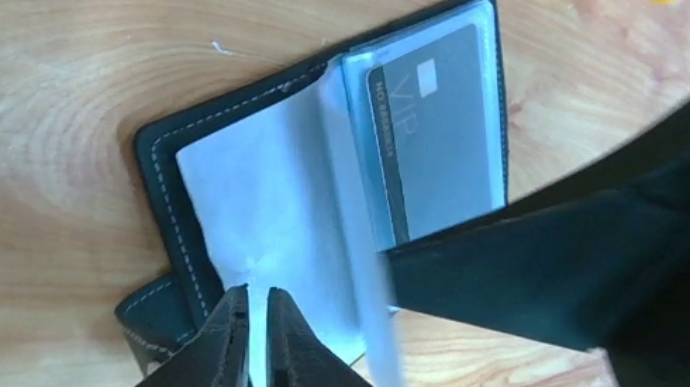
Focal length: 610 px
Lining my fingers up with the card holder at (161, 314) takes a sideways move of 26 mm to the left.
